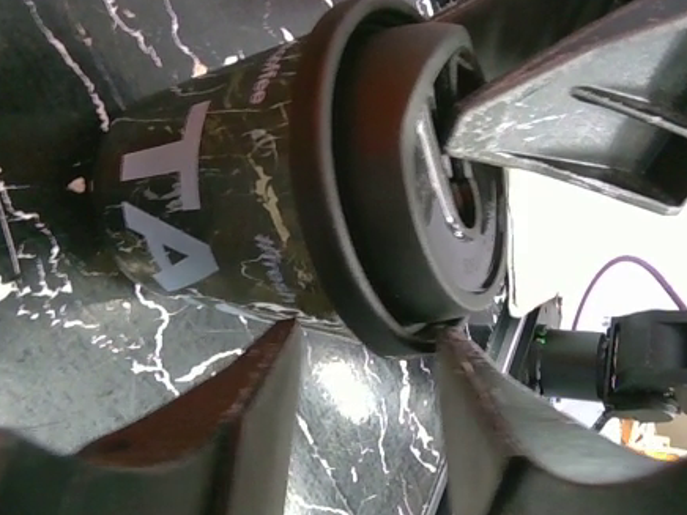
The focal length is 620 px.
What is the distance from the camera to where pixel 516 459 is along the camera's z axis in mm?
68

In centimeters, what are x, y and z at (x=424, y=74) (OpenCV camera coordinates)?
(1.7, -3.8, 12.6)

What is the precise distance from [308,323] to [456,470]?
60mm

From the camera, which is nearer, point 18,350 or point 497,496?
point 497,496

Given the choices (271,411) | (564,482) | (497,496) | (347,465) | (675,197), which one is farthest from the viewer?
(347,465)

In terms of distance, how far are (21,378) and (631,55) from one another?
0.18m

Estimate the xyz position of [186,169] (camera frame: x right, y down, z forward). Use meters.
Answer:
(-0.037, -0.021, 0.149)

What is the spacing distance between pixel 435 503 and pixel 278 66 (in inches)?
13.33

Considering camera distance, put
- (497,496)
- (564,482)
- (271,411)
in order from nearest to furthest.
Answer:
(564,482) → (497,496) → (271,411)

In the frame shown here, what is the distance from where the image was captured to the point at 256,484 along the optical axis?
8.9 cm

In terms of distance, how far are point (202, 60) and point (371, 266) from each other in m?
0.13

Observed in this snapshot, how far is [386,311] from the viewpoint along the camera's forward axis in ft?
0.46

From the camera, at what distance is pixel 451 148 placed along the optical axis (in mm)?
153

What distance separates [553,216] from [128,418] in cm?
44.9

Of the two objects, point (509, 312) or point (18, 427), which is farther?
point (509, 312)

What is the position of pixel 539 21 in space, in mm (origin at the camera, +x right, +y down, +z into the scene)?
(61, -74, 187)

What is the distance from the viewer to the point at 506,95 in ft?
0.49

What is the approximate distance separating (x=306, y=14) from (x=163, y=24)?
0.286 ft

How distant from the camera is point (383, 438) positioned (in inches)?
13.35

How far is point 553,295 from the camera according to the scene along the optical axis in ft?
1.92

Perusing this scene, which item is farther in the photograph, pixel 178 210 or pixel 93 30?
pixel 93 30

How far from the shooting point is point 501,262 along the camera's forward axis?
0.549ft

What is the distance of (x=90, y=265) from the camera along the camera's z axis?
0.616 ft
